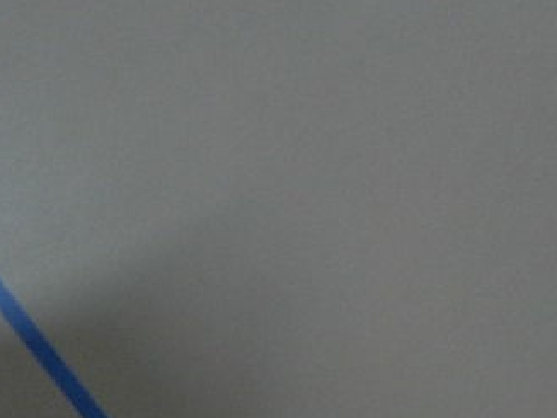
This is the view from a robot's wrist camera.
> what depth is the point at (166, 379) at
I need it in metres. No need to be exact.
0.37 m, roughly.
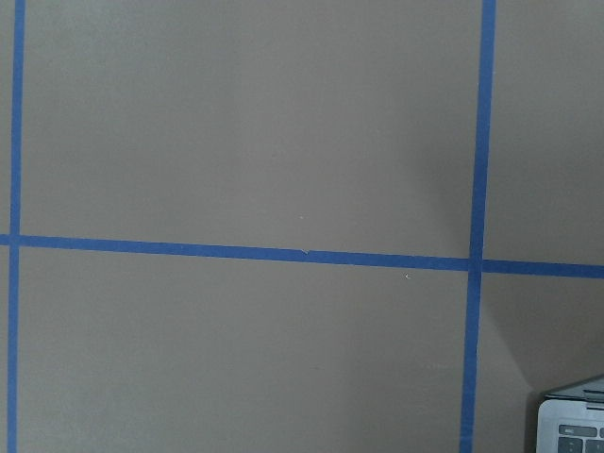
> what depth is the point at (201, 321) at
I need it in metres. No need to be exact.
0.38 m, roughly.
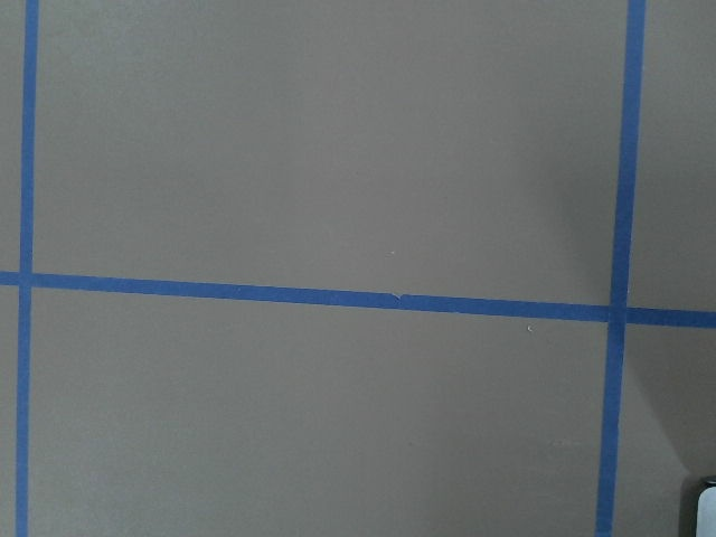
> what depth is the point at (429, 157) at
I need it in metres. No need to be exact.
0.33 m, roughly.
